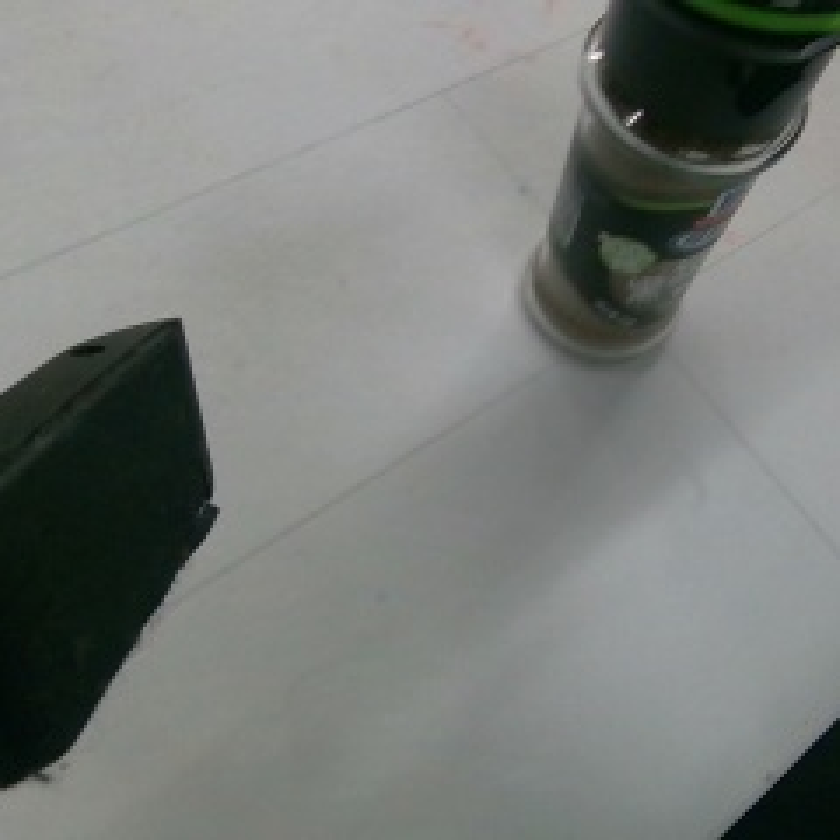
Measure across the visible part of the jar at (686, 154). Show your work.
Physical span ≈ 3.5 cm
Edges: (579, 87), (746, 191)
Apparent span = √((746 − 579)² + (191 − 87)²) = 197 px
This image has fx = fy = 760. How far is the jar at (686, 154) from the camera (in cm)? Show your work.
Depth = focal length × physical span ÷ apparent span = 760 × 3.5 ÷ 197 = 13.5 cm
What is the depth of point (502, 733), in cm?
15.6
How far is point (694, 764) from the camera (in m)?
0.160
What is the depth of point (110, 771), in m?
0.141
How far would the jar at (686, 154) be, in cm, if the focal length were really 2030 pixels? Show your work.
Depth = focal length × physical span ÷ apparent span = 2030 × 3.5 ÷ 197 = 36.1 cm
